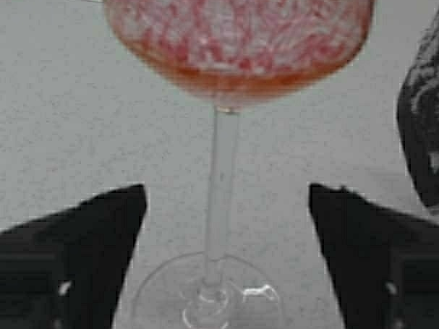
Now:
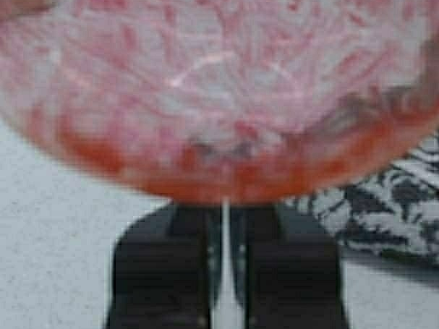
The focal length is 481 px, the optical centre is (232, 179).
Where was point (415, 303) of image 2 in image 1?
hidden
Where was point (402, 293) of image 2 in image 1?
hidden
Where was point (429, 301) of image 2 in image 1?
hidden
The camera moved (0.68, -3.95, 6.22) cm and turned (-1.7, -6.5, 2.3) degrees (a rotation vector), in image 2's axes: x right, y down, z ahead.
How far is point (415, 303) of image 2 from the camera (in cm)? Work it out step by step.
Match in image 1: hidden, so can't triangulate
Depth ≈ 20.1 cm
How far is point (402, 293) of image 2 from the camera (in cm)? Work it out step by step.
Match in image 1: hidden, so can't triangulate
Depth ≈ 20.5 cm
